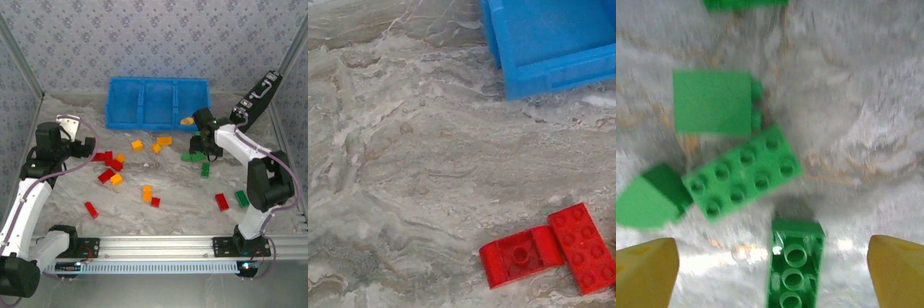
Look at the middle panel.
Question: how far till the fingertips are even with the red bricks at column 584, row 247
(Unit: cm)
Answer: Around 14.8 centimeters

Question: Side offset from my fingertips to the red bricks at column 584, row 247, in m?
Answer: Right: 0.093 meters

